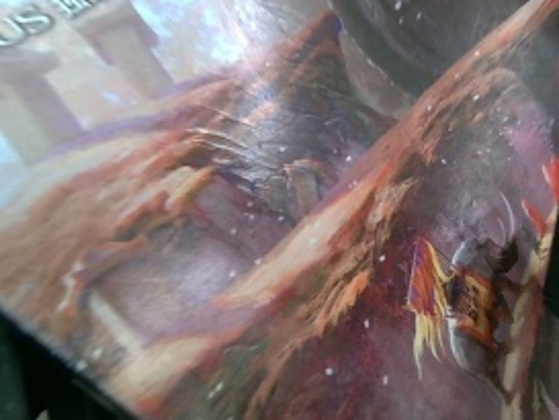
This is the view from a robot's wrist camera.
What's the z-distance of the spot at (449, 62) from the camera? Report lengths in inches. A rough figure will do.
Approximately 3 inches
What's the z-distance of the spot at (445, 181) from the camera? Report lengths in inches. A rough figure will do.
Approximately 3 inches
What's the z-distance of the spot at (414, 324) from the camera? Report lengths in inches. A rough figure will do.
Approximately 3 inches
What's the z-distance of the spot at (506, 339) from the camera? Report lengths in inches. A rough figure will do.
Approximately 3 inches
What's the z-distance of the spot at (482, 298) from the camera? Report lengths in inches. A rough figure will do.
Approximately 3 inches
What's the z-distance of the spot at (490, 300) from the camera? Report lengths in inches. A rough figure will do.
Approximately 3 inches
